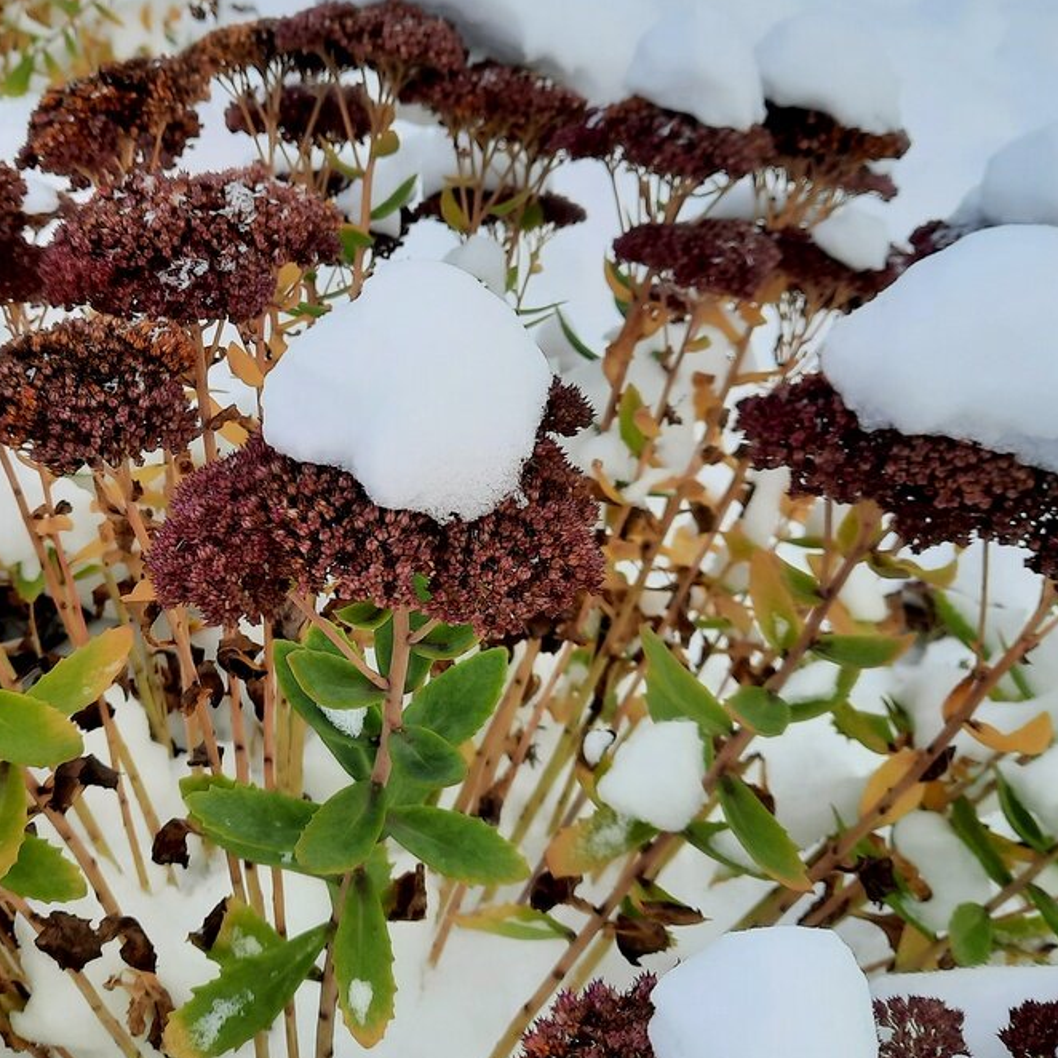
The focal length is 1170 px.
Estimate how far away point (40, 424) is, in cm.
34.2
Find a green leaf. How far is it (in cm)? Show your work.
Location: (365, 961)
Edge pixels: (361, 871), (368, 1047)
Apparent size = √((368 - 361)² + (1047 - 871)²) = 176 px
True size ≈ 5.3 cm
Depth = focal length · true size / apparent size = 1170 · 5.3 / 176 = 35.2 cm
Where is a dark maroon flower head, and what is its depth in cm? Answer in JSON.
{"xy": [962, 499], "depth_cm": 34.6}
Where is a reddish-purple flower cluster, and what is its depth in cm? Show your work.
Location: (371, 545)
Edge pixels: (157, 534), (600, 555)
Apparent size = √((600 - 157)² + (555 - 534)²) = 443 px
True size ≈ 11.5 cm
Depth = focal length · true size / apparent size = 1170 · 11.5 / 443 = 30.4 cm
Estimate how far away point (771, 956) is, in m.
0.265
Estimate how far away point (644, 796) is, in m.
0.453
